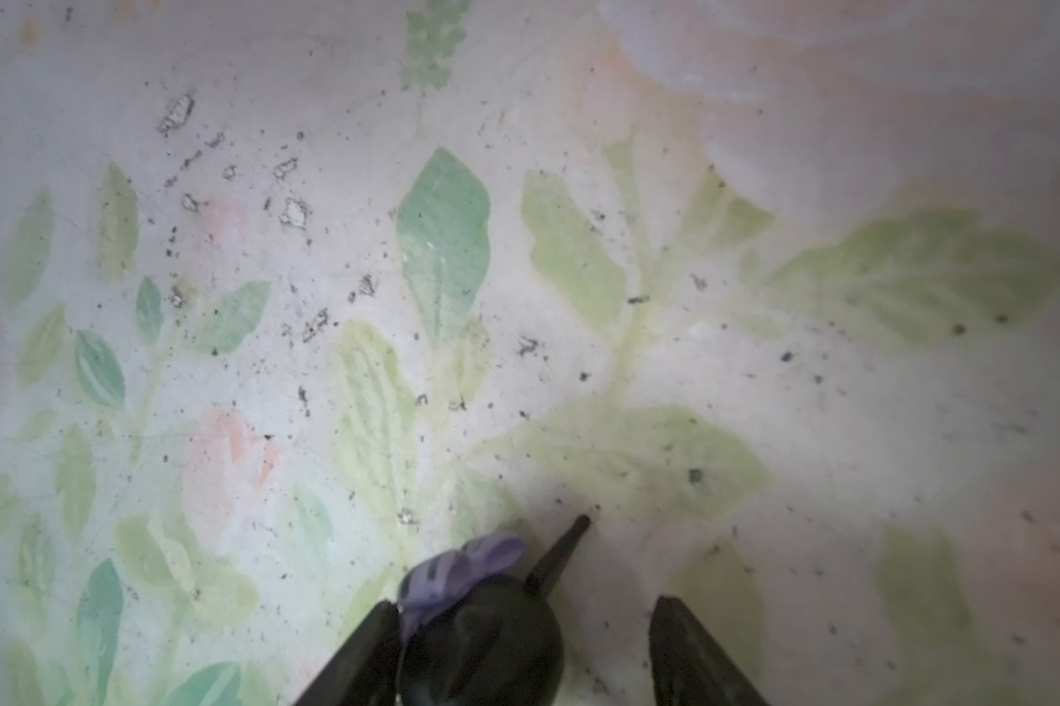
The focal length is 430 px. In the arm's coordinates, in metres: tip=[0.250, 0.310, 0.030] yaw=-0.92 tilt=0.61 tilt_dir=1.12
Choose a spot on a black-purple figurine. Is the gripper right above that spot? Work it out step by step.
Black-purple figurine: at (476, 636)
Spot straight below the gripper: (522, 623)
Offset right in the image ≈ -0.005 m
Offset up in the image ≈ 0.003 m
Image right, in the arm's axes = (cos(yaw), sin(yaw)) = (cos(-0.92), sin(-0.92)) = (0.606, -0.796)
Image up, in the arm's axes = (-sin(yaw), cos(yaw)) = (0.796, 0.606)
Move = offset right × image right + offset up × image up = -0.005 × (0.606, -0.796) + 0.003 × (0.796, 0.606) = (-0.001, 0.006) m
New position = tip + move = (0.250, 0.310) + (-0.001, 0.006) = (0.249, 0.316) m
Length of the move = √((-0.001)² + 0.006²) = 0.006 m
Lined up (within 0.02 m)? 0.006 < 0.02, so yes
